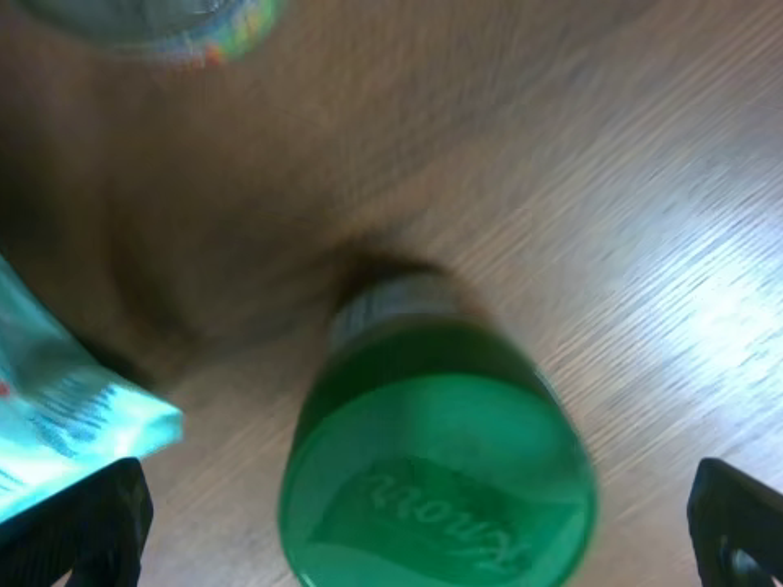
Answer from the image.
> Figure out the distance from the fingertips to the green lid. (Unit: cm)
~1.3 centimetres.
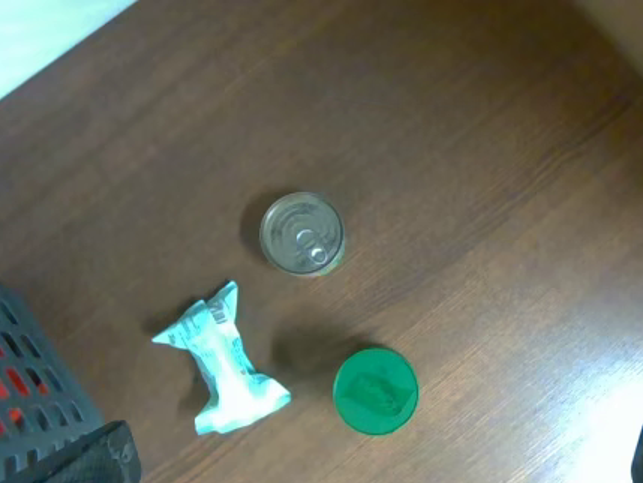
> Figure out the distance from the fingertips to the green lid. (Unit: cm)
~28.1 centimetres.
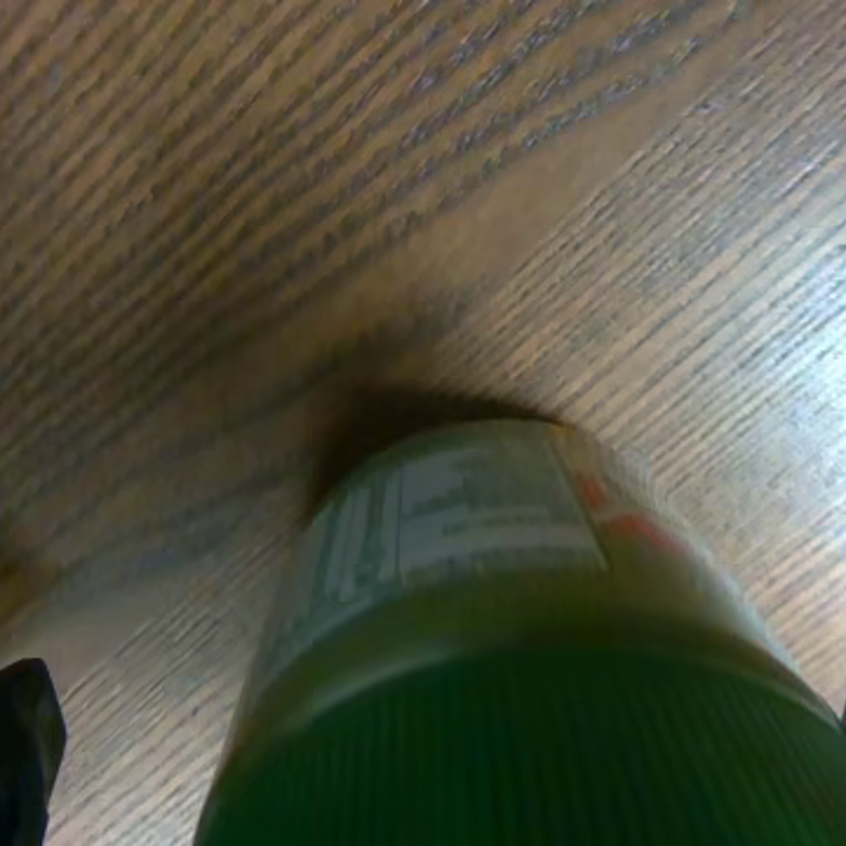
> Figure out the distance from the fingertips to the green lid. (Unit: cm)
~4.5 centimetres.
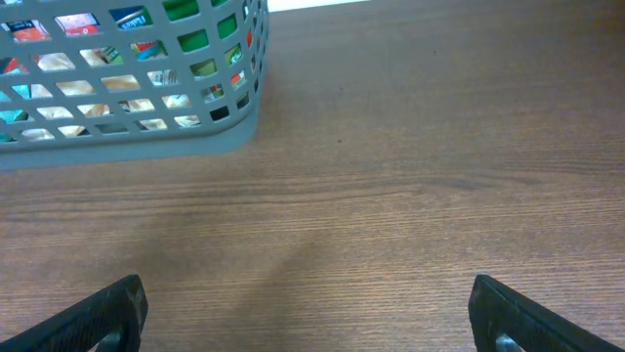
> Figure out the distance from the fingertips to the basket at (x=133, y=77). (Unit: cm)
~23.6 centimetres.
